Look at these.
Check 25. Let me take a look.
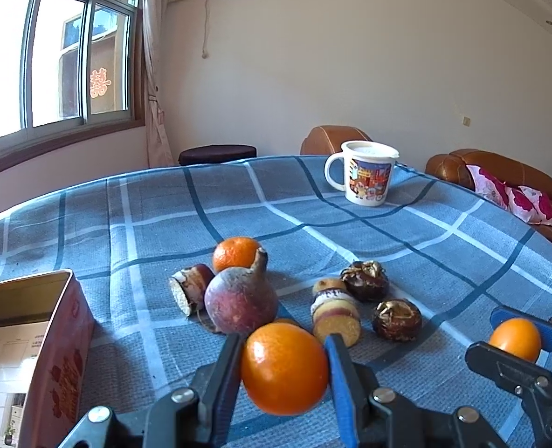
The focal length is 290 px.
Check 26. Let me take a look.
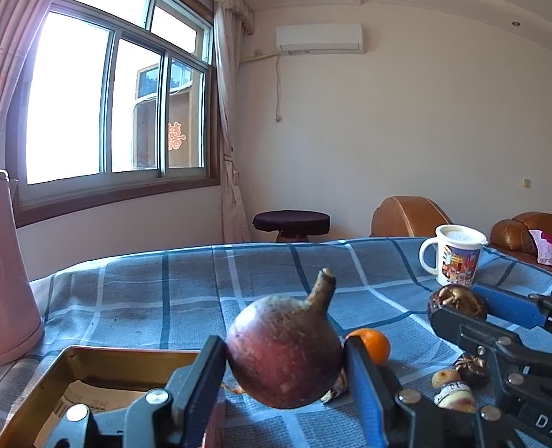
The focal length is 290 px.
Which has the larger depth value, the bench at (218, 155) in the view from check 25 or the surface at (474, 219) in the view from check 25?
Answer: The bench at (218, 155) in the view from check 25
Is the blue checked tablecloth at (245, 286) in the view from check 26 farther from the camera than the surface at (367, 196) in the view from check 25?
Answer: No
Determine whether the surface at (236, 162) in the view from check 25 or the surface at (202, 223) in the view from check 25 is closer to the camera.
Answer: The surface at (202, 223) in the view from check 25
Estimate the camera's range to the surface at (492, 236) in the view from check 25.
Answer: Around 12.9 inches
